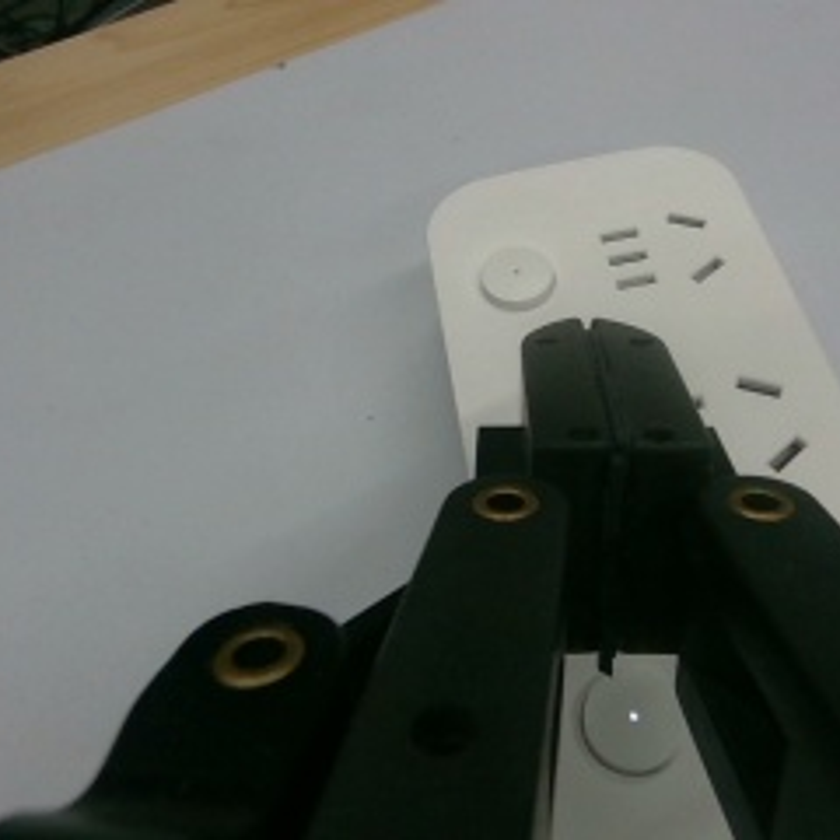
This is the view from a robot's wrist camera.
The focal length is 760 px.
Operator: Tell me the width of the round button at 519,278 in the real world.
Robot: About 1.4 centimetres
